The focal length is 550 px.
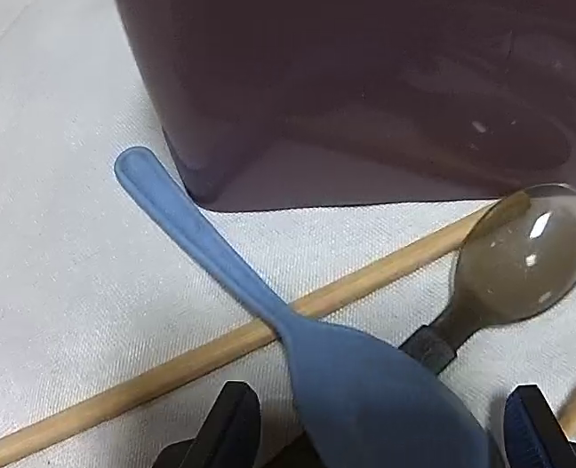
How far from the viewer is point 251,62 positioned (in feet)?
0.40

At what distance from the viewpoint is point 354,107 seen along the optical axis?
13.2 cm

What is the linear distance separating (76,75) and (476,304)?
185 millimetres

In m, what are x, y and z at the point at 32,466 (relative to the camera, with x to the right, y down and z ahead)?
(-0.071, 0.060, 0.126)

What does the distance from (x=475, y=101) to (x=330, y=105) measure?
3.7cm

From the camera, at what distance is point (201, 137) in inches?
5.62

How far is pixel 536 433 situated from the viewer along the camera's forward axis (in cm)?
8.9

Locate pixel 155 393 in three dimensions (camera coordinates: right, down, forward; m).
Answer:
(-0.035, 0.040, 0.134)

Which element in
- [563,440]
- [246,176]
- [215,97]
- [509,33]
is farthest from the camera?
[246,176]

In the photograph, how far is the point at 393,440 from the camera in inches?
4.41

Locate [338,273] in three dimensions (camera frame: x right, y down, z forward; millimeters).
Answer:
(14, 11, 150)

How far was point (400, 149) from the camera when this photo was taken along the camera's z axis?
0.14 m

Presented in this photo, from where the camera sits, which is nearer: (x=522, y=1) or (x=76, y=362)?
(x=522, y=1)

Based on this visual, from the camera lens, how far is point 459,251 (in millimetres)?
150

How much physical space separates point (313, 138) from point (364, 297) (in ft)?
0.15

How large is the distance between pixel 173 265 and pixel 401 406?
0.253 feet

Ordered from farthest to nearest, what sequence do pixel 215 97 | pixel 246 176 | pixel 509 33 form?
pixel 246 176
pixel 215 97
pixel 509 33

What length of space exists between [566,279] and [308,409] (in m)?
0.08

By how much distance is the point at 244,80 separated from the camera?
0.415 ft

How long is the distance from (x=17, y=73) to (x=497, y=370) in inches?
9.16

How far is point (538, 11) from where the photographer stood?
0.10m

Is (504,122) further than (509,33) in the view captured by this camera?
Yes

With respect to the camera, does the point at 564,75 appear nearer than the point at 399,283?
Yes
